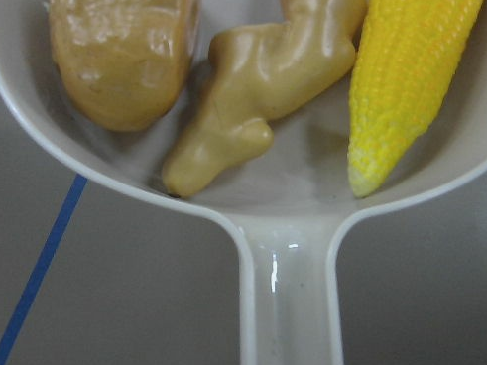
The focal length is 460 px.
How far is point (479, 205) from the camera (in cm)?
40.2
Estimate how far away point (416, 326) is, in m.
0.372
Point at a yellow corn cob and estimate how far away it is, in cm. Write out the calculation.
Pixel: (424, 7)
Edges: (358, 54), (447, 88)
Span in pixels = √((447 − 358)² + (88 − 54)²) = 95 px
True span ≈ 3.6 cm
Depth = focal length × true span / span in pixels = 460 × 3.6 / 95 = 17.4 cm
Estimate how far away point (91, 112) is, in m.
0.157
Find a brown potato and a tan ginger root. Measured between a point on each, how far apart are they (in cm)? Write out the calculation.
Brown potato: pixel (122, 18), depth ≈ 14.9 cm
Tan ginger root: pixel (272, 66), depth ≈ 17.0 cm
Gap in the image plane ≈ 5.0 cm
Depth gap = 17.0 − 14.9 = 2.1 cm
Distance = √(gap in the image plane² + depth gap²) = √(5.0² + 2.1²) = 5.4 cm
